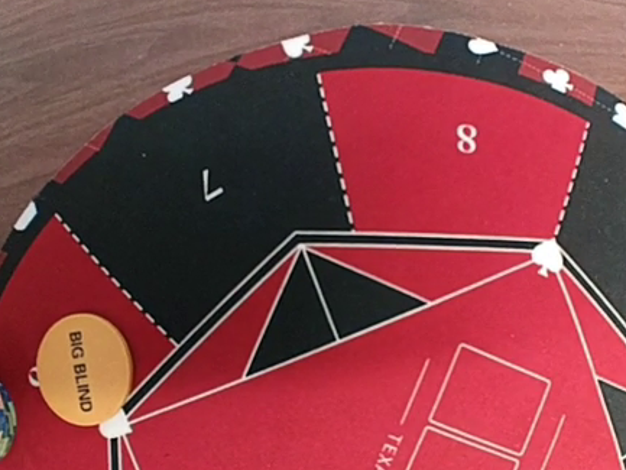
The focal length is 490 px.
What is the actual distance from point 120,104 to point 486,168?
17.6 centimetres

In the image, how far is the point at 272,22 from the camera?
231 mm

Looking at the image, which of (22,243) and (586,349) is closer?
(586,349)

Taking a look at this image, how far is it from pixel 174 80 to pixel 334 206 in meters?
0.102

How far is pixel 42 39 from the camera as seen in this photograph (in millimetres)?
238

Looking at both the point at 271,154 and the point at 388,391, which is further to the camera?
the point at 271,154

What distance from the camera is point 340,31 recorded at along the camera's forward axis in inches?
8.87

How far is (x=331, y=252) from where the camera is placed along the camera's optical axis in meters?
0.201

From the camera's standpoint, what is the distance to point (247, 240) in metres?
0.203

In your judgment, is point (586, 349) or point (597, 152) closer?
point (586, 349)

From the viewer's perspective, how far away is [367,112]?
0.215 metres

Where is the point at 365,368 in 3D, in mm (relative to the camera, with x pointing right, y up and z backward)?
(21, -53, -190)

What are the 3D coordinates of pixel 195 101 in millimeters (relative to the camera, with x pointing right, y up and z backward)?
(-55, 63, -220)

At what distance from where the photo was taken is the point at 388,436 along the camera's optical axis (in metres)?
0.183

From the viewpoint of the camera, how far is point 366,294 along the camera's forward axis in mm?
196

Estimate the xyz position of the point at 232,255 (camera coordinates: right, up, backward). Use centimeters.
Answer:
(-3.4, -0.8, -20.2)

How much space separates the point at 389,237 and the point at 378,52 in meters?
0.091

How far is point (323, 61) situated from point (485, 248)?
0.114 metres

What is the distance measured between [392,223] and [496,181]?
0.170 feet

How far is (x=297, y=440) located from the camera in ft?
0.604

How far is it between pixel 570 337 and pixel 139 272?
0.625 ft
